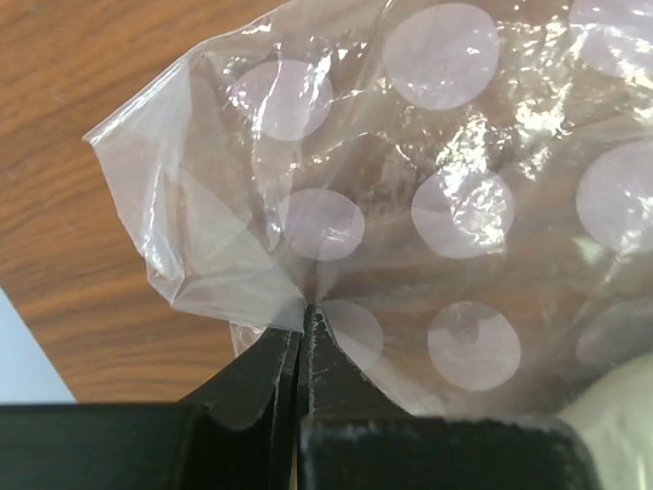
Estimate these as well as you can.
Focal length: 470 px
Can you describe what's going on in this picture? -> A black gripper at the bottom of the view has its tips at the edge of a crinkled, see-through plastic sheet or bag printed with pale dots. The plastic lies over a brown surface with a wood-grain look. Something pale and smooth is partly visible in the lower right corner, and a light bluish area shows at the lower left.
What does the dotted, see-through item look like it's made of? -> It seems to be made of thin, clear plastic film.
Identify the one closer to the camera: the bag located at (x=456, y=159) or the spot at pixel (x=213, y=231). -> The bag located at (x=456, y=159).
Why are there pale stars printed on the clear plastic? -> The pale shapes printed on the plastic are round dots, not stars.
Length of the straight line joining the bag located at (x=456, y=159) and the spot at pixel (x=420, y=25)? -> Roughly 34 mm.
